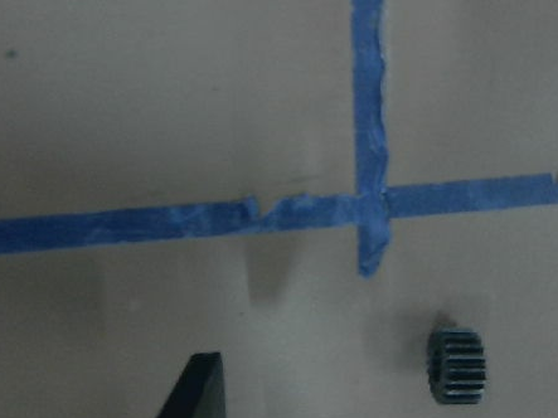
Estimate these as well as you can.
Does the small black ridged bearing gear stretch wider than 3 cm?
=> no
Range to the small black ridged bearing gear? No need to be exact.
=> 17 cm
